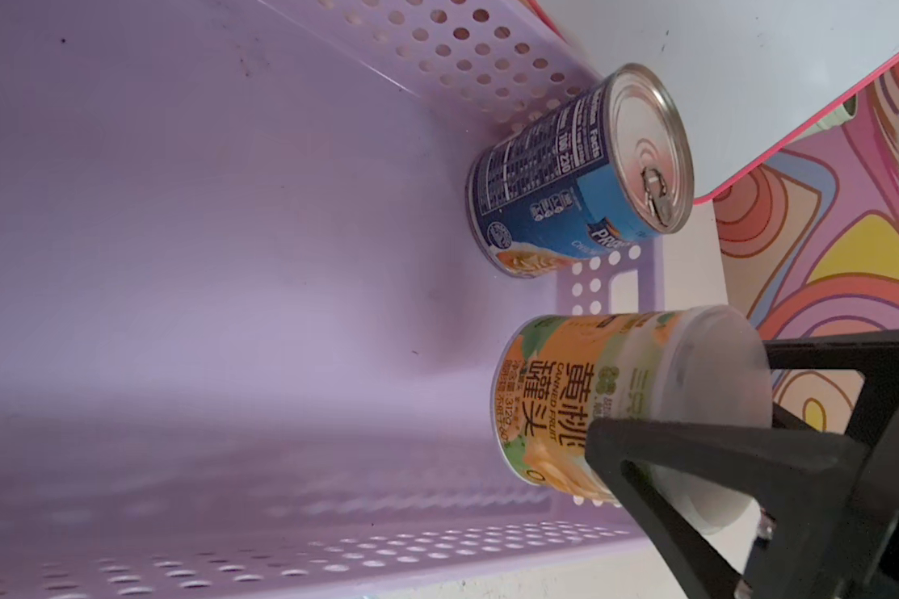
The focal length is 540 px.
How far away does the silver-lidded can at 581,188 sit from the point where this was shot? around 11.3 inches
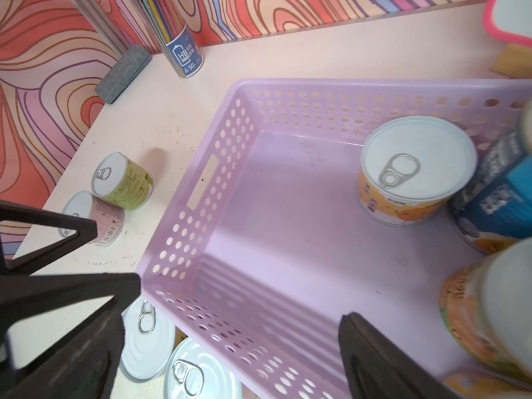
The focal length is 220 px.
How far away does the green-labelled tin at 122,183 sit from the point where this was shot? around 13.7 inches
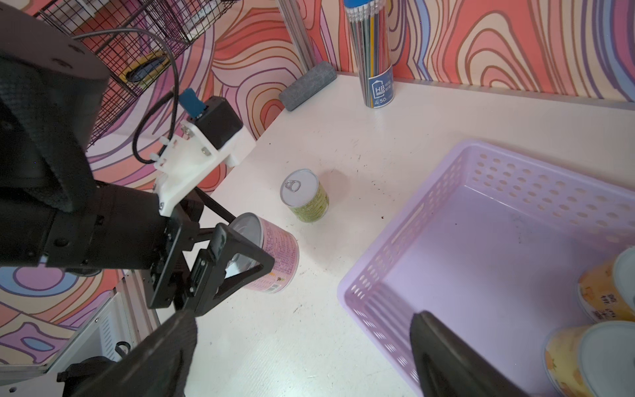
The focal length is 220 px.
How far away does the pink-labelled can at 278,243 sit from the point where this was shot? around 9.6 inches
